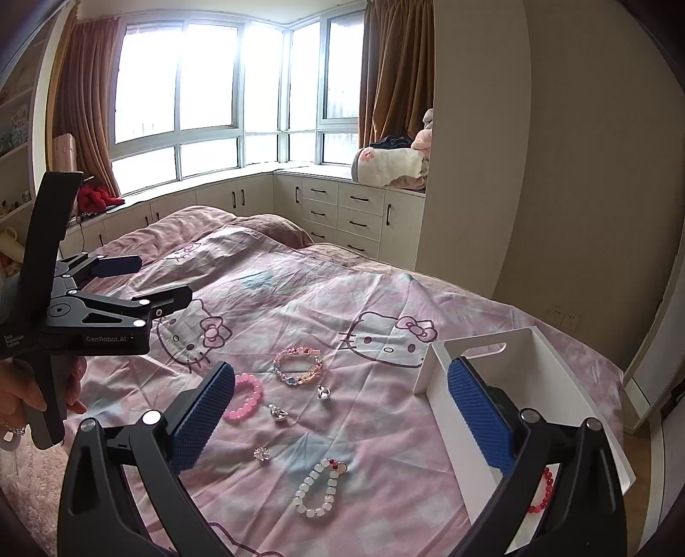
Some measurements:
How far off is the quilt at <300, 300> from whoever took this picture in cm? Format: JSON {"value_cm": 53}
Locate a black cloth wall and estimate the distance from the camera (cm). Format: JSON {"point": null, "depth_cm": null}
Tell me the distance from the viewpoint to the point at <194, 190>. Measure in cm. Format: JSON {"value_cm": 155}
Camera distance of the point at <251, 410> in cm? Format: JSON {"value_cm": 32}
